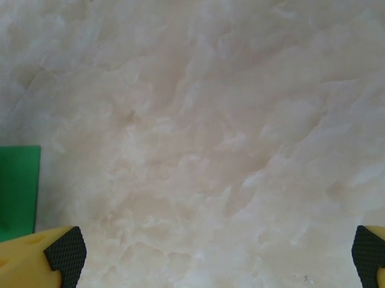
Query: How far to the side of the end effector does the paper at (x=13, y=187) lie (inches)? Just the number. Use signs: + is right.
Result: -8.3
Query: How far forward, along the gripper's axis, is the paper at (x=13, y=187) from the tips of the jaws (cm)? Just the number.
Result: 16.6
